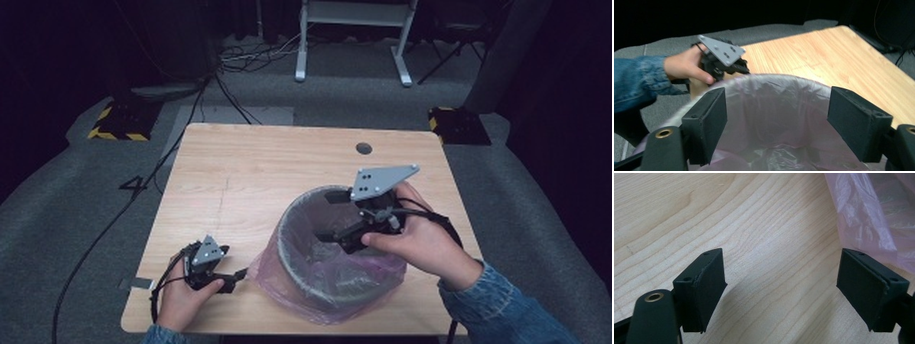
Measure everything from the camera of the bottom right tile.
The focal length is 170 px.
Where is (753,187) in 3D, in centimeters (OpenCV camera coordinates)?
(-1.0, -6.6, 16.0)

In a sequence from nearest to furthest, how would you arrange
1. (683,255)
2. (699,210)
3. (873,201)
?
(873,201), (683,255), (699,210)

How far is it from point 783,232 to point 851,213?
0.05 meters

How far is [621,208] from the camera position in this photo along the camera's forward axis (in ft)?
0.47

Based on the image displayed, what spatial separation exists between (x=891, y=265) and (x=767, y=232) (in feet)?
0.29

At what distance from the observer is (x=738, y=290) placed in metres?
0.11

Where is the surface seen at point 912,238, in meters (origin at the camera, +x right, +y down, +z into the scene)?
(0.105, -0.014, 0.117)

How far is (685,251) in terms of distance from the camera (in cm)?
12.3

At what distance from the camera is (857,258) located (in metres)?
0.08

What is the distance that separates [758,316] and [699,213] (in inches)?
3.79

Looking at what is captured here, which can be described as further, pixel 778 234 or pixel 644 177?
pixel 644 177

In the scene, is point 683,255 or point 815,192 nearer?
point 683,255

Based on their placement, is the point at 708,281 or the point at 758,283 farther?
the point at 758,283

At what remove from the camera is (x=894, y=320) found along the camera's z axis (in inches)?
2.71

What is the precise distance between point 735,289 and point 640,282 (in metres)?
0.06

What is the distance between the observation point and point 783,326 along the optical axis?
10.0 cm

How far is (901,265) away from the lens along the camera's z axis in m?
0.10

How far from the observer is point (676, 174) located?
16.7 centimetres

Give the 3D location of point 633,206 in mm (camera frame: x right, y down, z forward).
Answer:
(-110, -43, 144)

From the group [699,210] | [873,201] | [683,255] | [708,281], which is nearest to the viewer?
[708,281]

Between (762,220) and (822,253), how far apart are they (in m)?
0.05

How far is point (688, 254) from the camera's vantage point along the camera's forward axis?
4.82 inches

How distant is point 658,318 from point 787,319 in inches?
2.74
